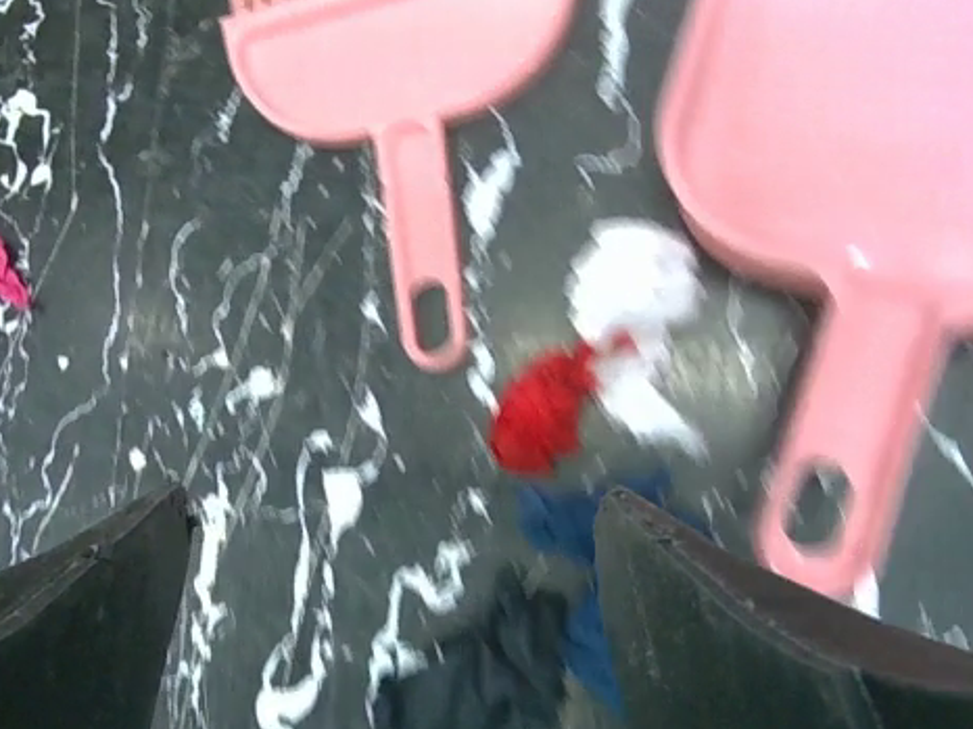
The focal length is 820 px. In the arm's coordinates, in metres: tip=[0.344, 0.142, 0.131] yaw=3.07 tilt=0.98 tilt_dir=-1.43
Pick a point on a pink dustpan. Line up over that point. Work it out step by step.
Pink dustpan: at (855, 140)
Spot straight below the gripper: (499, 489)
Error right in the image ≈ 0.105 m
Error up in the image ≈ 0.102 m
Image right, in the arm's axes = (cos(yaw), sin(yaw)) = (cos(3.07), sin(3.07)) = (-0.997, 0.072)
Image up, in the arm's axes = (-sin(yaw), cos(yaw)) = (-0.072, -0.997)
Move = error right × image right + error up × image up = 0.105 × (-0.997, 0.072) + 0.102 × (-0.072, -0.997) = (-0.112, -0.094) m
Target = tip + move = (0.344, 0.142) + (-0.112, -0.094) = (0.232, 0.048) m
Length of the move = √((-0.112)² + (-0.094)²) = 0.146 m
Lined up already (within 0.02 m)? 0.146 ≥ 0.02, so no
